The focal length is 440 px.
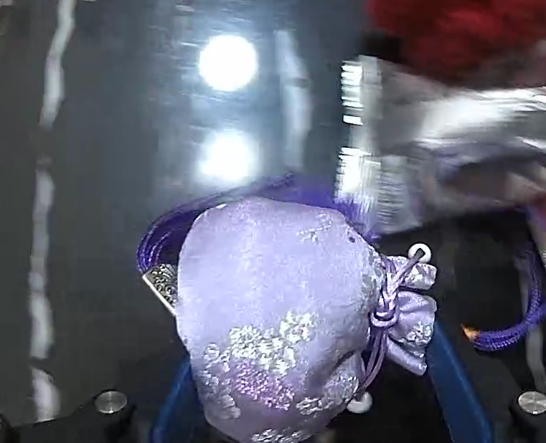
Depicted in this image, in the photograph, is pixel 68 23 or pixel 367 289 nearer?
pixel 367 289

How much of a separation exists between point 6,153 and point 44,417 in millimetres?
100

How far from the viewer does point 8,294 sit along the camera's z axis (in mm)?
139

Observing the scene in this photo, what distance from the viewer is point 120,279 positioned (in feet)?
0.47

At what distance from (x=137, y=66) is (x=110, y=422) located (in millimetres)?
133

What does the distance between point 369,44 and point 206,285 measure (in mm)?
123

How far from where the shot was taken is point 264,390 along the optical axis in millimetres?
91

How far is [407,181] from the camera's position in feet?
0.44

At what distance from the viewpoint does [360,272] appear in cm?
10.4

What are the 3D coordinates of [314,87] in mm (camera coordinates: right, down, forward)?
(15, -51, 161)

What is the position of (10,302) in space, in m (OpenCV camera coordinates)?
(-0.097, 0.030, 0.139)

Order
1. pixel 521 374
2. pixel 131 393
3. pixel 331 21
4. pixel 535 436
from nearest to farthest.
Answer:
pixel 535 436, pixel 131 393, pixel 521 374, pixel 331 21

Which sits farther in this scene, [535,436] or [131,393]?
[131,393]

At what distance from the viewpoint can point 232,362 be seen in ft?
0.30

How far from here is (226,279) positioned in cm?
10.0

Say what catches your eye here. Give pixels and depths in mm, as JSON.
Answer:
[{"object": "lilac brocade drawstring pouch", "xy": [277, 326], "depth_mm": 95}]

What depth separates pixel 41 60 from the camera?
157mm

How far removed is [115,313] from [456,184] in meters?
0.12
